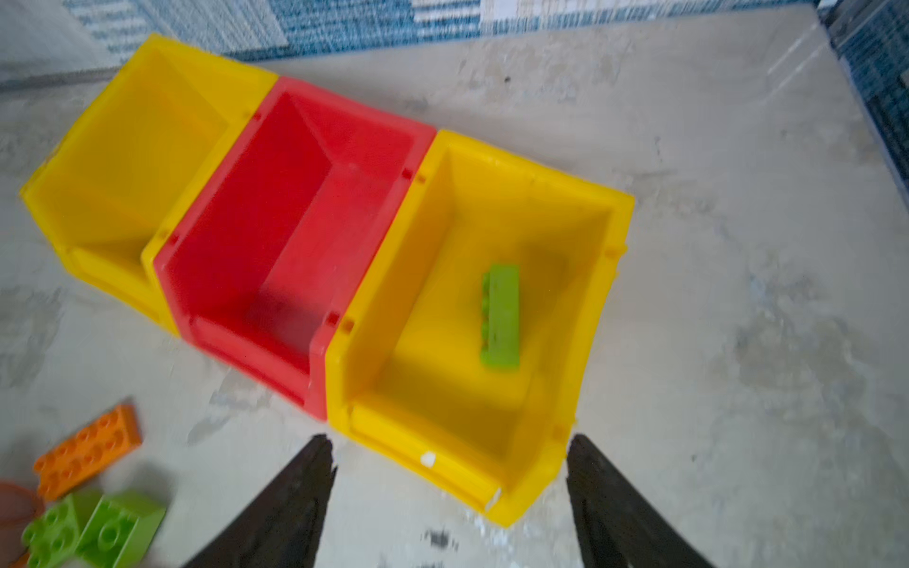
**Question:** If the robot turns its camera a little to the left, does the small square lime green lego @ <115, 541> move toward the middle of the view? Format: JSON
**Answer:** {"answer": "yes"}

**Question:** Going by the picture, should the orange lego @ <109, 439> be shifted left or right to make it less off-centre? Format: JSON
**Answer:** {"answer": "right"}

